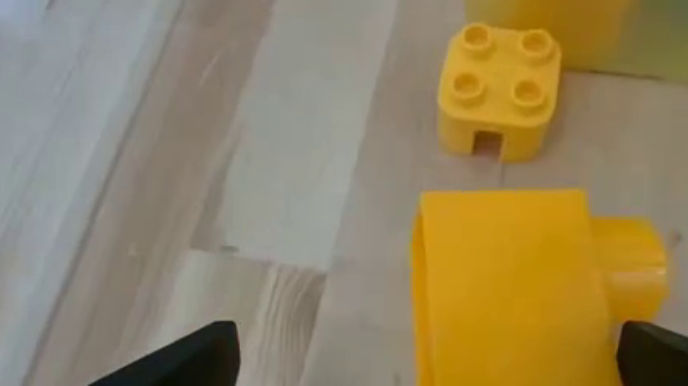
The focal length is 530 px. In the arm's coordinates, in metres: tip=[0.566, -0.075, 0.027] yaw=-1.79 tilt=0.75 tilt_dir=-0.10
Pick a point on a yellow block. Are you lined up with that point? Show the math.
Yellow block: pixel (522, 342)
Going straight down, the gripper lands at: (435, 351)
Offset right in the picture ≈ 0.019 m
Offset up in the picture ≈ 0.002 m
Picture right, in the arm's axes = (cos(yaw), sin(yaw)) = (cos(-1.79), sin(-1.79)) = (-0.217, -0.976)
Picture up, in the arm's axes = (-sin(yaw), cos(yaw)) = (0.976, -0.217)
Move = offset right * picture right + offset up * picture up = 0.019 * (-0.217, -0.976) + 0.002 * (0.976, -0.217) = (-0.002, -0.019) m
Target = tip + move = (0.566, -0.075) + (-0.002, -0.019) = (0.564, -0.094) m
Length of the move = sqrt((-0.002)^2 + (-0.019)^2) = 0.019 m
Lined up (within 0.02 m)? 0.019 < 0.02, so yes
